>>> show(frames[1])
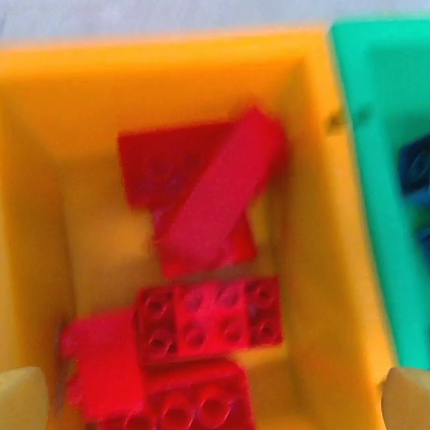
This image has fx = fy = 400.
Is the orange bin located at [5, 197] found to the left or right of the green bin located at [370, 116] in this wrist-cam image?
left
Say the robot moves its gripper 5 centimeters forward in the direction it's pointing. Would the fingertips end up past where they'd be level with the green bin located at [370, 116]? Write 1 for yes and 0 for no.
0
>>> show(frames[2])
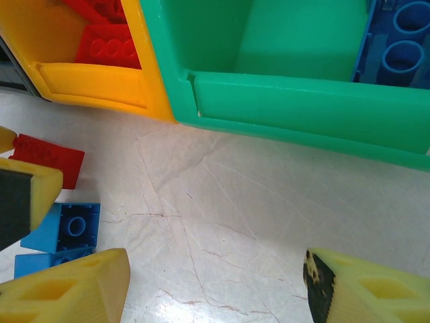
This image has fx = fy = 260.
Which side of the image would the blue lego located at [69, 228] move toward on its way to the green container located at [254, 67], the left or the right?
right
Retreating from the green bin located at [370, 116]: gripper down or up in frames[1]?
down
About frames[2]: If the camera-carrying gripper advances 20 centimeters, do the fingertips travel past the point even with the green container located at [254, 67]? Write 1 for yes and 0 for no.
1
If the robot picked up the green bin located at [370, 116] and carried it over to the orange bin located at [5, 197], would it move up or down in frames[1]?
down
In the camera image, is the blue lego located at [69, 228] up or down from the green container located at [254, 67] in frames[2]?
down
